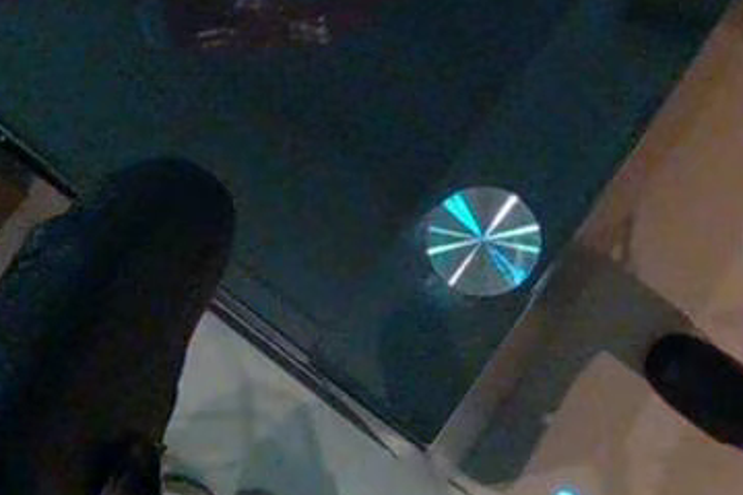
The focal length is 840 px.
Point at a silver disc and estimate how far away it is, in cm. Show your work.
Location: (479, 242)
Opposite edges: (425, 254), (540, 229)
Apparent size = √((540 - 425)² + (254 - 229)²) = 118 px
Physical size ≈ 2.9 cm
Depth = focal length × physical size / apparent size = 840 × 2.9 / 118 = 20.6 cm
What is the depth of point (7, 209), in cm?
81.2
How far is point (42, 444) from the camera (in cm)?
6.1
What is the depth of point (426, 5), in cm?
23.5
